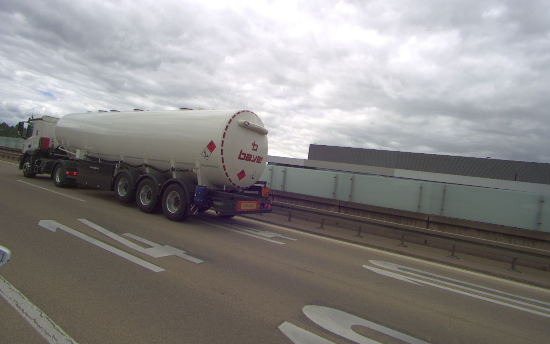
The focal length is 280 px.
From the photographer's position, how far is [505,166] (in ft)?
190

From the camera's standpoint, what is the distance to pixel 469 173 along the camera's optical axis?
60348mm

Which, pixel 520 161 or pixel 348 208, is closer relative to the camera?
pixel 348 208

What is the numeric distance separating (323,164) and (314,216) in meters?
56.7

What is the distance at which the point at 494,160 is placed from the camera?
5870cm

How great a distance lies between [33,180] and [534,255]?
19088 millimetres

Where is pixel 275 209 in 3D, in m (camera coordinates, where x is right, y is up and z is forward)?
(-0.02, -0.85, 8.57)

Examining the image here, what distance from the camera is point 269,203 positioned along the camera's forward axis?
821cm

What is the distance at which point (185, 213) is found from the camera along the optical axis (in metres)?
7.94

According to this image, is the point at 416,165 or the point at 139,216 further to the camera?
the point at 416,165

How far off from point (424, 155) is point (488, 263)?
207ft

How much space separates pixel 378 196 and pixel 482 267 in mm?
3675

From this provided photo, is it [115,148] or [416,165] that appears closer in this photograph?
[115,148]

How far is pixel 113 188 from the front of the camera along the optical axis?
9697 millimetres

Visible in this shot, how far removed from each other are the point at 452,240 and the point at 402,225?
130cm

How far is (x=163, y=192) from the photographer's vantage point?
828cm

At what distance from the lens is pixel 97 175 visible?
10.2 m

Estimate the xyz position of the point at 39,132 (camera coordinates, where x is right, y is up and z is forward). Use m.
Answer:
(-11.48, 2.22, 13.70)

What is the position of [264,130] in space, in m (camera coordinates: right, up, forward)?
(-0.32, 1.30, 7.81)

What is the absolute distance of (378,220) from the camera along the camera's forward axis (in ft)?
28.7

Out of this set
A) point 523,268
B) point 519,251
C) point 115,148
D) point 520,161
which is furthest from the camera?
point 520,161

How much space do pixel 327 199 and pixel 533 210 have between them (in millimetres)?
6026

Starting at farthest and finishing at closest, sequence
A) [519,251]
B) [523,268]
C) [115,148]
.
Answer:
1. [115,148]
2. [523,268]
3. [519,251]
